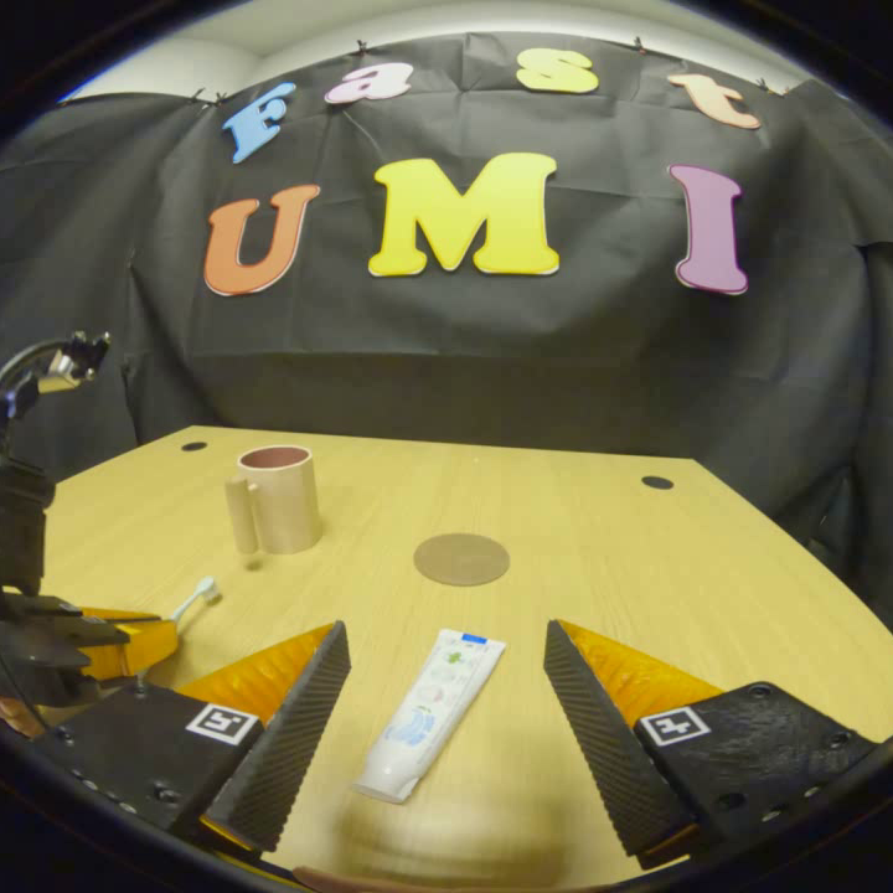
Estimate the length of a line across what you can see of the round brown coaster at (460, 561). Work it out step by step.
Actual span ≈ 9.8 cm
Opposite edges: (413, 559), (510, 559)
Span in the image = 510 − 413 = 97 px
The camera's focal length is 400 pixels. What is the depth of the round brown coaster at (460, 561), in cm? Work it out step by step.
Distance from the camera = focal length × actual span ÷ span in the image = 400 × 9.8 ÷ 97 = 40.4 cm
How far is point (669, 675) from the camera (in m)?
0.09
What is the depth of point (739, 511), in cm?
47.4
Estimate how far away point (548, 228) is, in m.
0.60
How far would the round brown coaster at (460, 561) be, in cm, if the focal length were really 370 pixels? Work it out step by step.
Distance from the camera = focal length × actual span ÷ span in the image = 370 × 9.8 ÷ 97 = 37.4 cm
